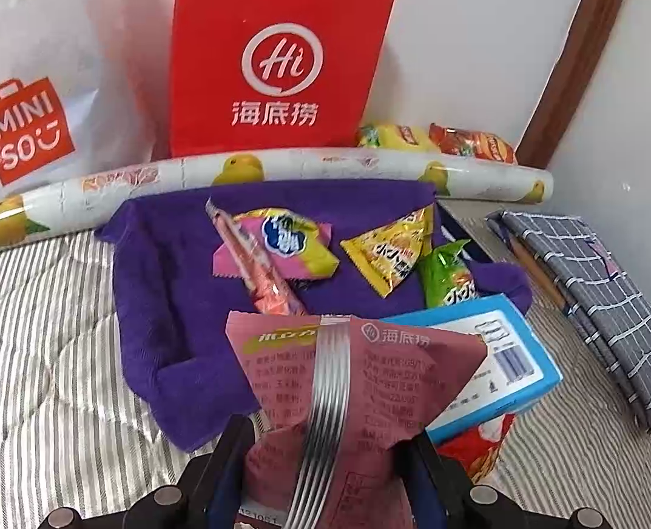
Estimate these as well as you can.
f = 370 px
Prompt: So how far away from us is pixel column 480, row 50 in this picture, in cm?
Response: about 52.7 cm

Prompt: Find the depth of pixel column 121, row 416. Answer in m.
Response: about 0.203 m

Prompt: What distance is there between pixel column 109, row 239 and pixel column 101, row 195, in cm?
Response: about 4.4 cm

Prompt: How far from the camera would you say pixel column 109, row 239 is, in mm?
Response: about 313 mm

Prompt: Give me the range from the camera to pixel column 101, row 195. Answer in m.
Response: about 0.303 m

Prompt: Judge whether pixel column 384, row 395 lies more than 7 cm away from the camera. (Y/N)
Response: Y

